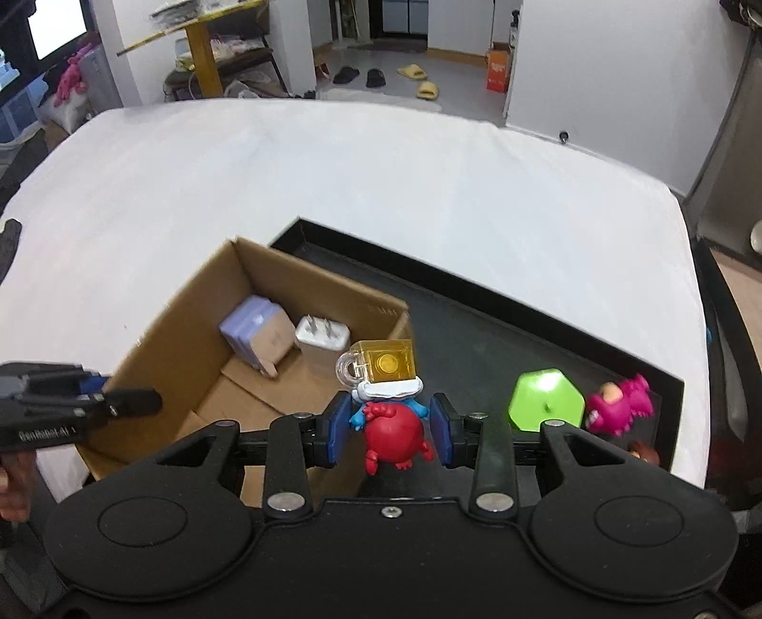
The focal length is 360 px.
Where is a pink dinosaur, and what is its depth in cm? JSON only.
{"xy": [612, 409], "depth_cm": 23.1}
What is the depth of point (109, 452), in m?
0.182
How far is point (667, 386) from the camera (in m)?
0.248
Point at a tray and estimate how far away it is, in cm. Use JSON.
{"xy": [477, 338], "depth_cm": 30.9}
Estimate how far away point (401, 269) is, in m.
0.336
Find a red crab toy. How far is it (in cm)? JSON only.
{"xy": [393, 426], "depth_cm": 12.1}
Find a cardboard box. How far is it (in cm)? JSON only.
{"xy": [498, 56], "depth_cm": 160.2}
